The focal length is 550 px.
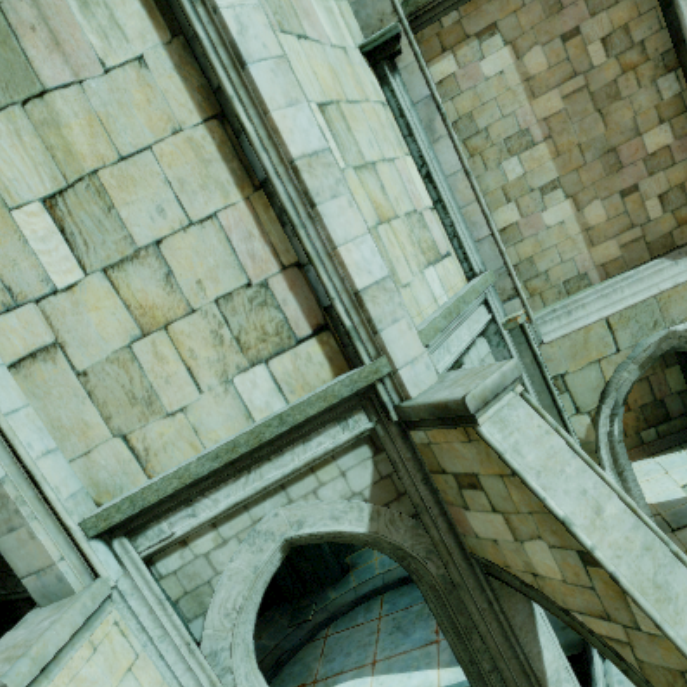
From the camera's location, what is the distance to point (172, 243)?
5.83 m

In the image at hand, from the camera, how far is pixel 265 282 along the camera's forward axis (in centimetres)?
602

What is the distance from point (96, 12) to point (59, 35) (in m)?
0.41

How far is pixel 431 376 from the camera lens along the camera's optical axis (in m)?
6.18

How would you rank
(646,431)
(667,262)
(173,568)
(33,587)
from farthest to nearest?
1. (646,431)
2. (667,262)
3. (173,568)
4. (33,587)

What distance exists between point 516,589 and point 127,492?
14.4 ft

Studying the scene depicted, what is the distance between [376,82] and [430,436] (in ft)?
18.3

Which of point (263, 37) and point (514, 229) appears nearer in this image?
point (263, 37)

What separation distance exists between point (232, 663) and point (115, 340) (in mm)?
3740

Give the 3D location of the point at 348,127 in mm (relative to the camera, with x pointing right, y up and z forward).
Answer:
(79, 2722, 7433)

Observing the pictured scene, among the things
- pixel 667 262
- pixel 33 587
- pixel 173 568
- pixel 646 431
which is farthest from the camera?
pixel 646 431

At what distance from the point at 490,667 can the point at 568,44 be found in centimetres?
902

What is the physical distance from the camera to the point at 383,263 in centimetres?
610

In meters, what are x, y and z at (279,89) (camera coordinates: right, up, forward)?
(-0.62, 2.47, 5.79)

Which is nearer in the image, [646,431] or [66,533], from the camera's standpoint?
[66,533]

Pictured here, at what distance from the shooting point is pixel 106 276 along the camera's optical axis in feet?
18.7

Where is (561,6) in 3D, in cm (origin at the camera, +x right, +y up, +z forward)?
(329, 499, 881)

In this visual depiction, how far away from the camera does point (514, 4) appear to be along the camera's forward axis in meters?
8.90

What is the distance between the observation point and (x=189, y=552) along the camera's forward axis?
19.1 ft

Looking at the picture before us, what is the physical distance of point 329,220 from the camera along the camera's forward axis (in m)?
5.83

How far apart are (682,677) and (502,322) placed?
550 centimetres

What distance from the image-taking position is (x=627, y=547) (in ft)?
16.0

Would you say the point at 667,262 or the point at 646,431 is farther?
the point at 646,431
